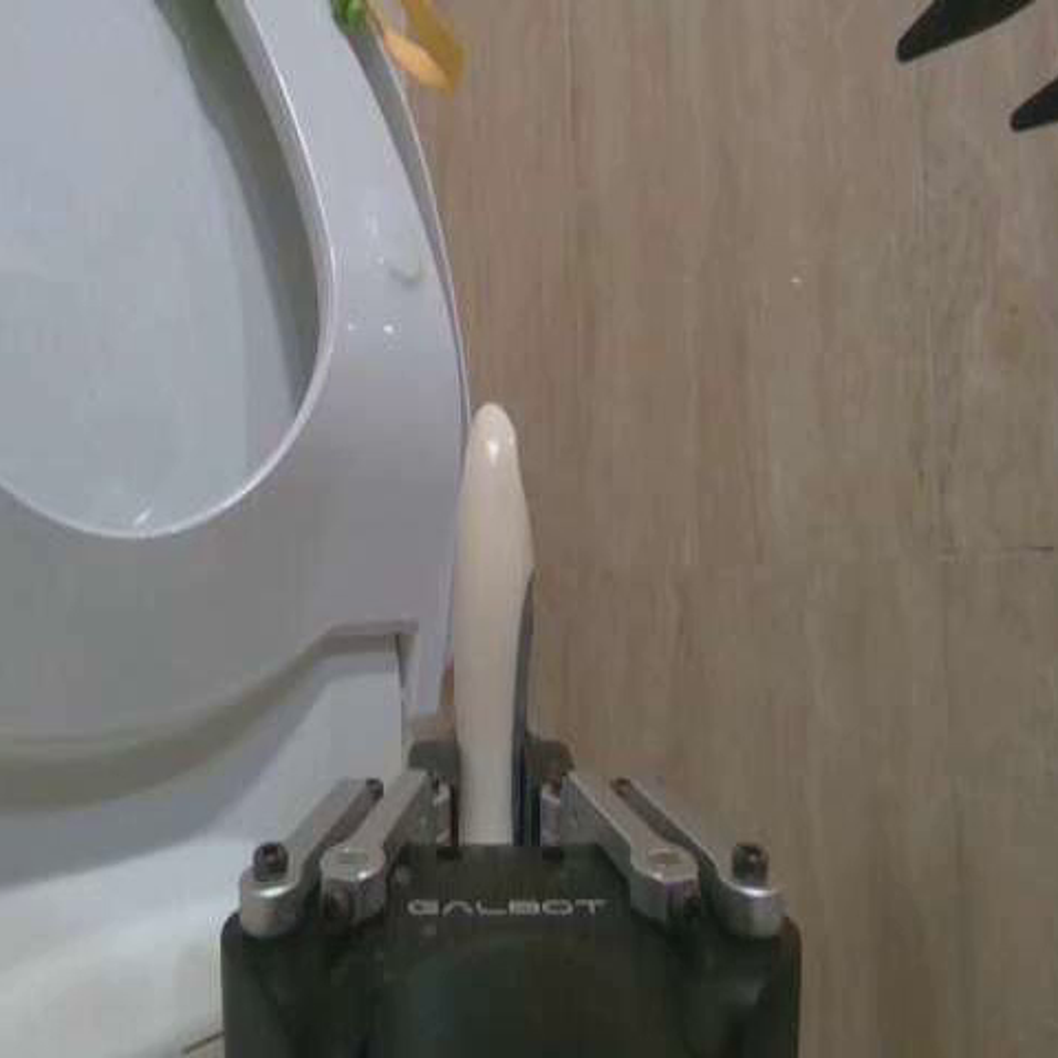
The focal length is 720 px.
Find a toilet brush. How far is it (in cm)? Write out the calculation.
Position in the image: (492, 598)
Edge pixels: (453, 622), (526, 627)
Size in pixels = sqrt((526 - 453)^2 + (627 - 622)^2) = 73 px
True size ≈ 1.9 cm
Distance = focal length * true size / size in pixels = 720 * 1.9 / 73 = 18.7 cm
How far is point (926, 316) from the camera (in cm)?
51.8
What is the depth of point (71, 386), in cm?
35.6
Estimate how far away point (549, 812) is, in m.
0.17
